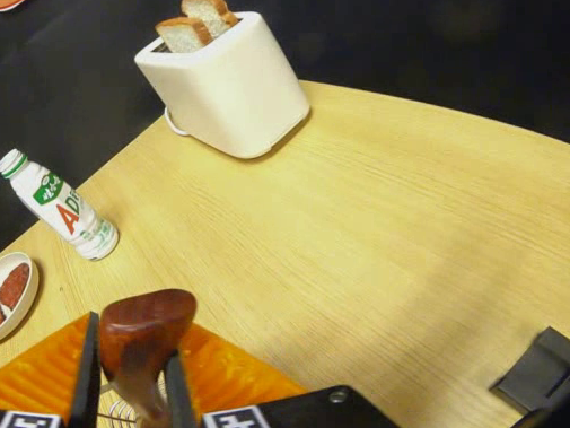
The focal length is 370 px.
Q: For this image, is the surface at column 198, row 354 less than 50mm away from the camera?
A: No
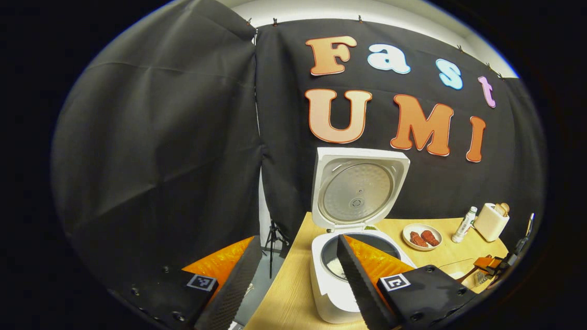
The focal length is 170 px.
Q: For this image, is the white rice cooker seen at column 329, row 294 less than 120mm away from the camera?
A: No
